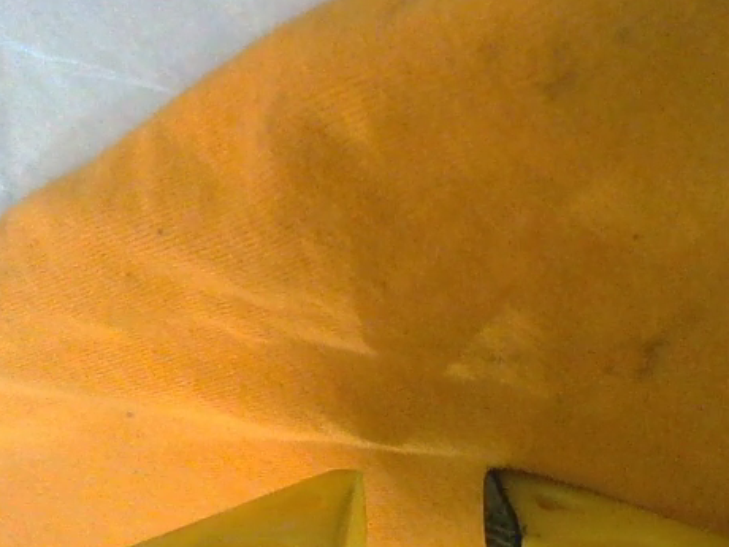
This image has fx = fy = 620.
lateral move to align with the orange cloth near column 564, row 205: 14 millimetres to the right.
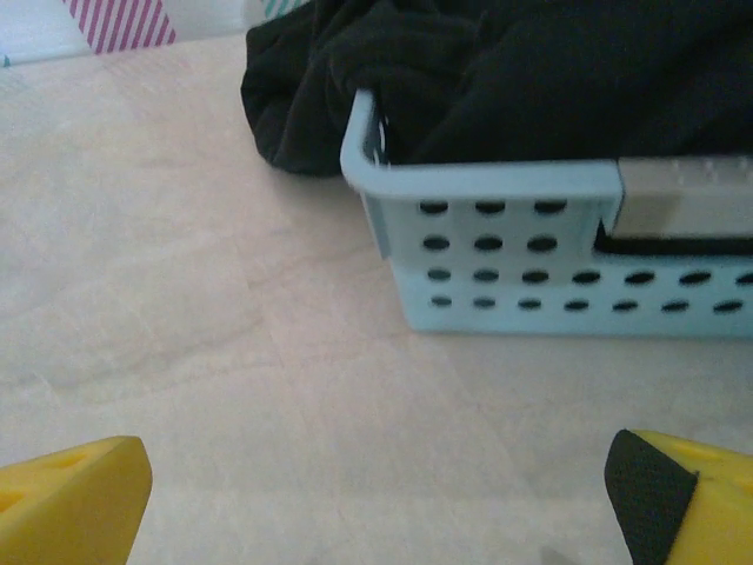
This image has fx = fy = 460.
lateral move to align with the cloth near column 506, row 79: 31 millimetres to the right.
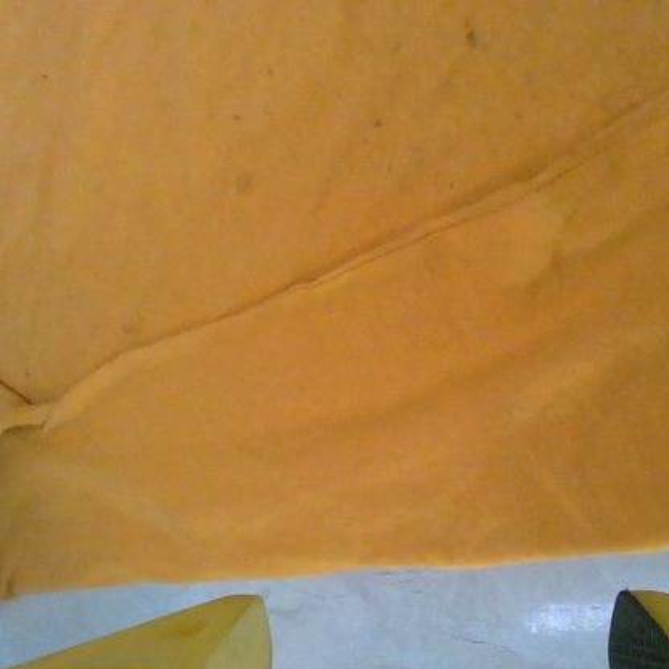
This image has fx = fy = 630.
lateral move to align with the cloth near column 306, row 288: 47 millimetres to the left.
